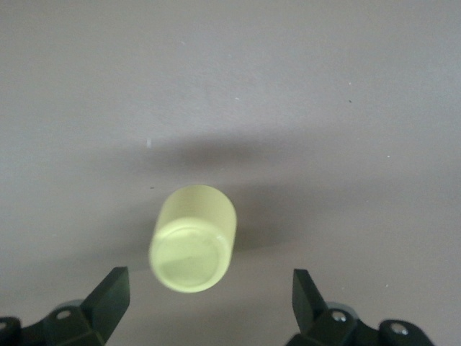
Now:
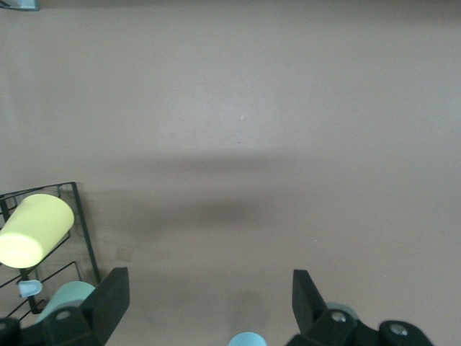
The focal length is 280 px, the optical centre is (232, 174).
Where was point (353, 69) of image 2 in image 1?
[335, 27]
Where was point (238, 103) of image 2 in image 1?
[135, 119]
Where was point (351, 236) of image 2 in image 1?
[371, 313]
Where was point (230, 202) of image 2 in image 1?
[155, 292]
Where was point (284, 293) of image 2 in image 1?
out of view
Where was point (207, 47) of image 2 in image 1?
[56, 25]
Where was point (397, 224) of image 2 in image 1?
[448, 282]
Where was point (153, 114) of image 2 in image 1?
out of view
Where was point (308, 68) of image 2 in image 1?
[253, 37]
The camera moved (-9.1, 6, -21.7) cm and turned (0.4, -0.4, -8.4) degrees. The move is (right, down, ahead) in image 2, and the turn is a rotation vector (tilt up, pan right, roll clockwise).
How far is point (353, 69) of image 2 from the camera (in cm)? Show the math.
Same point in image 1: (335, 27)
Lens distortion: small
Without the rotation = (335, 27) rotated by (-0.4, 0.4, 8.4) degrees = (357, 46)
Shift in y = 46 - 69 = -23 px
Pixels from centre = 46 - 174 = -128 px
Depth = (focal length × move down - pixels from centre × move ahead) / shift = (280 × 6 - (-128) × (-21.7)) / (-23) = (1680 - 2777.6) / (-23) = -1097.6 / (-23) = 47.7 cm
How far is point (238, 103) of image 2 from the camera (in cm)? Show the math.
Same point in image 1: (135, 119)
Lens distortion: small
Without the rotation = (135, 119) rotated by (-0.4, 0.4, 8.4) degrees = (146, 108)
Shift in x = 146 - 238 = -92 px
Pixels from centre = 146 - 232 = -86 px
Depth = (focal length × move right - pixels from centre × move ahead) / shift = (280 × (-9.1) - (-86) × (-21.7)) / (-92) = (-2548 - 1866.2) / (-92) = -4414.2 / (-92) = 48.0 cm
